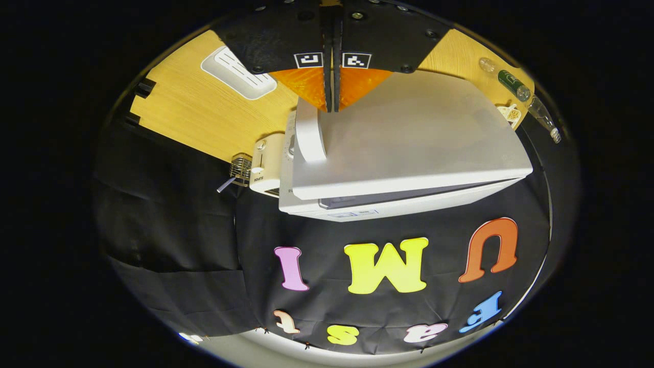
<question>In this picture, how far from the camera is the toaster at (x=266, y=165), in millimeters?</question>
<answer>347 millimeters</answer>
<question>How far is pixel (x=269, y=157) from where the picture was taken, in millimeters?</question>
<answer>355 millimeters</answer>
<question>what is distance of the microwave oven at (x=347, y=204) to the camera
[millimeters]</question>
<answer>212 millimeters</answer>
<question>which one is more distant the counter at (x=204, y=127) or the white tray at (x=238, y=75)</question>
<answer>the counter</answer>
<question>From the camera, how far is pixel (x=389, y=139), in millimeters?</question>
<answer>136 millimeters</answer>
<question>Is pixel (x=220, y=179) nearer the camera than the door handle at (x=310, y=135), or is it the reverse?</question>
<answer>the door handle at (x=310, y=135)</answer>
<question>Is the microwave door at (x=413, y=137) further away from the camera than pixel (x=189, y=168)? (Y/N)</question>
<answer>N</answer>
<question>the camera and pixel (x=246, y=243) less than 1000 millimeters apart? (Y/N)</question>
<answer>Y</answer>
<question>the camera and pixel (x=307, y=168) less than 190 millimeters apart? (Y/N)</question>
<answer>Y</answer>
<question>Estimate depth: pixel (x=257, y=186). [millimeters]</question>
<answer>354 millimeters</answer>
